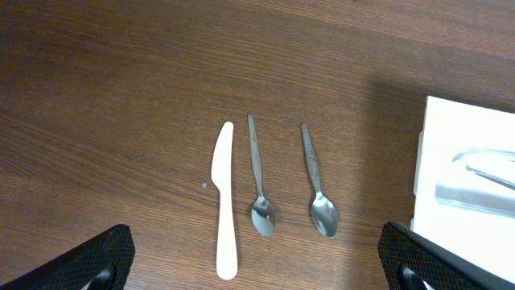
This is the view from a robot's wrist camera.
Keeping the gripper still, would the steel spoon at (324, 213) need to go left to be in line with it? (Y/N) Y
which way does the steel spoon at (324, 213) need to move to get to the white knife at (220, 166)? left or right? Left
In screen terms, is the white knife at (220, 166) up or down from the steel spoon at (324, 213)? Up
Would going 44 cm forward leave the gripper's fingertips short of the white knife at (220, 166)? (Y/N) N
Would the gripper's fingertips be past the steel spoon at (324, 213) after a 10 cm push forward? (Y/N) N
